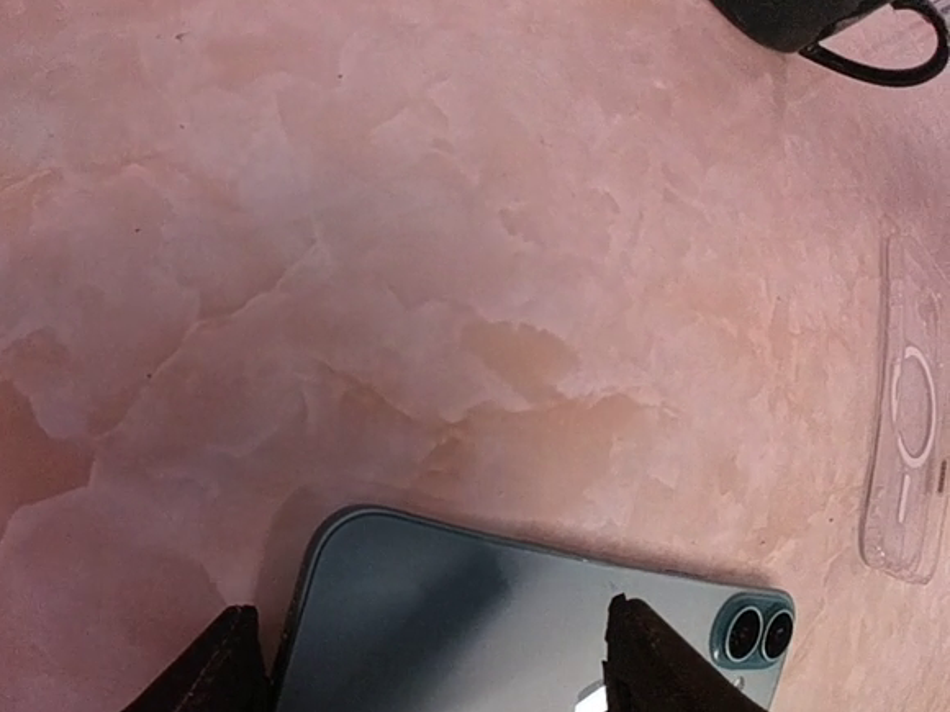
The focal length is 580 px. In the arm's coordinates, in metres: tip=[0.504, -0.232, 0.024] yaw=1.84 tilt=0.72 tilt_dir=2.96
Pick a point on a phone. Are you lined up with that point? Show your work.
Phone: pixel (431, 629)
Spot straight below the gripper: (409, 615)
Gap right in the picture ~ 0.004 m
Gap up in the picture ~ -0.003 m
Picture right, in the arm's axes = (cos(yaw), sin(yaw)) = (cos(1.84), sin(1.84)) = (-0.266, 0.964)
Picture up, in the arm's axes = (-sin(yaw), cos(yaw)) = (-0.964, -0.266)
Move = gap right * picture right + gap up * picture up = 0.004 * (-0.266, 0.964) + (-0.003) * (-0.964, -0.266) = (0.002, 0.005) m
New position = tip + move = (0.504, -0.232) + (0.002, 0.005) = (0.506, -0.227) m
Distance to move = sqrt(0.002**2 + 0.005**2) = 0.005 m
Lined up (within 0.02 m)? 0.005 < 0.02, so yes
